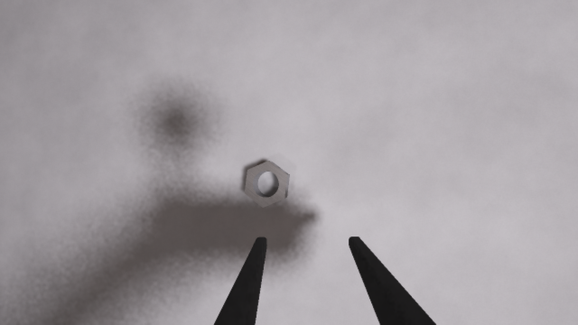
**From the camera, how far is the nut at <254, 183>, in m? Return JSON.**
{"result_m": 0.213}

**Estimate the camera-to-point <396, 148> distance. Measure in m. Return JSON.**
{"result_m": 0.213}

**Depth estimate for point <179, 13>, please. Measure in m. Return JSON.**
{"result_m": 0.243}

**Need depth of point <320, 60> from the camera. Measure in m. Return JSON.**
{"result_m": 0.225}

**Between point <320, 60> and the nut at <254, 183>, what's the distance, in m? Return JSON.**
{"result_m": 0.118}

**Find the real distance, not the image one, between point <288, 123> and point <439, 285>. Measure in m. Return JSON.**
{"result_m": 0.174}

